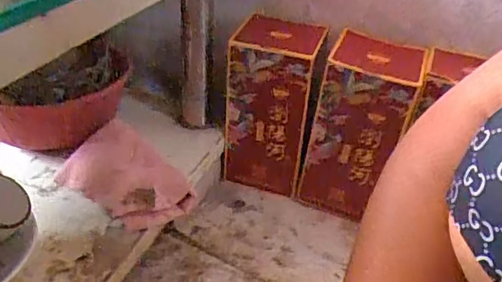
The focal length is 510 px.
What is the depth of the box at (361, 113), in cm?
82.5
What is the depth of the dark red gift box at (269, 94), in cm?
87.6
